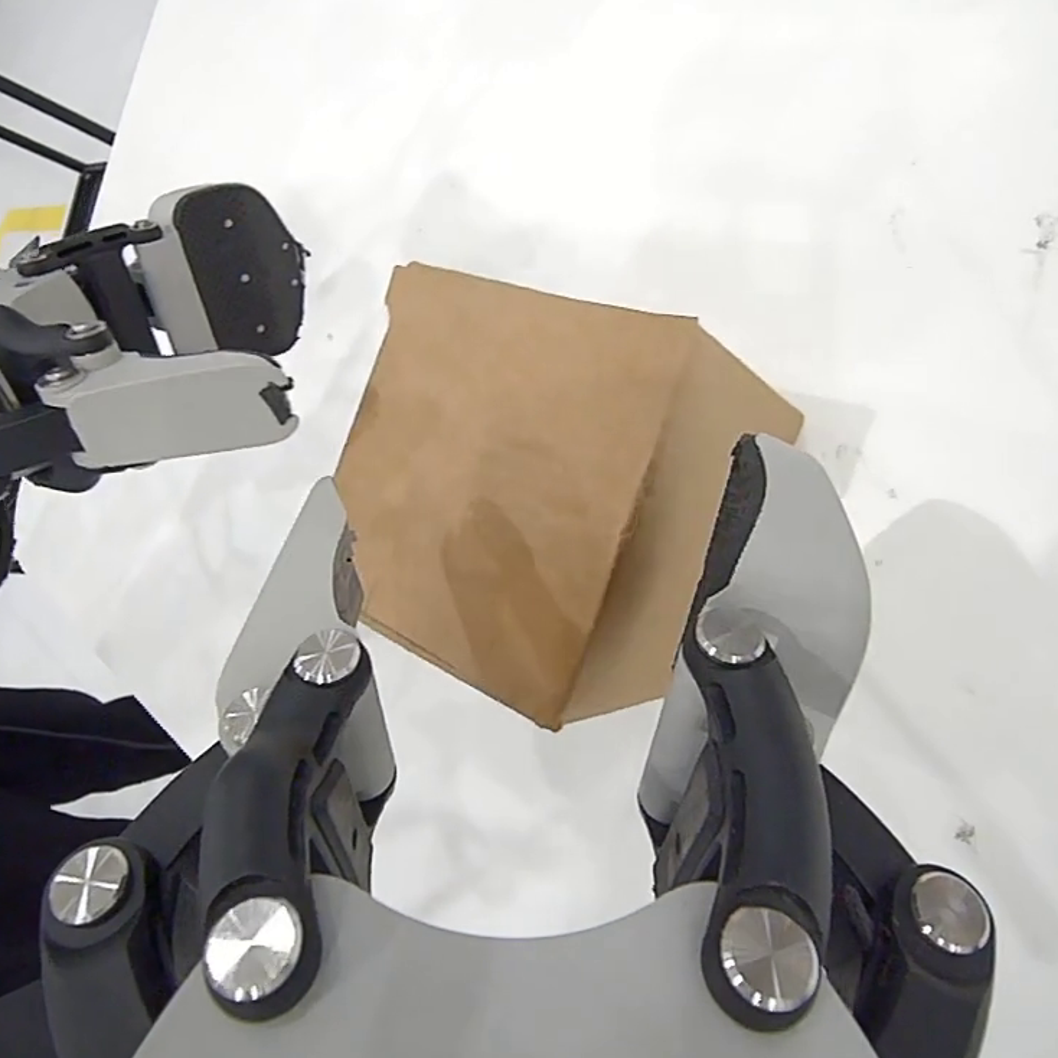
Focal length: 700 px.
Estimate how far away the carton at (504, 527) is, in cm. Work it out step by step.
True size ~ 7.9 cm
Opposite edges: (432, 663), (621, 308)
Apparent size = sqrt((621 - 432)**2 + (663 - 308)**2) = 402 px
Depth = focal length * true size / apparent size = 700 * 7.9 / 402 = 13.8 cm
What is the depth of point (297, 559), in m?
0.10
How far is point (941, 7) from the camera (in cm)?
17.5
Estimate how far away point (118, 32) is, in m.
1.91
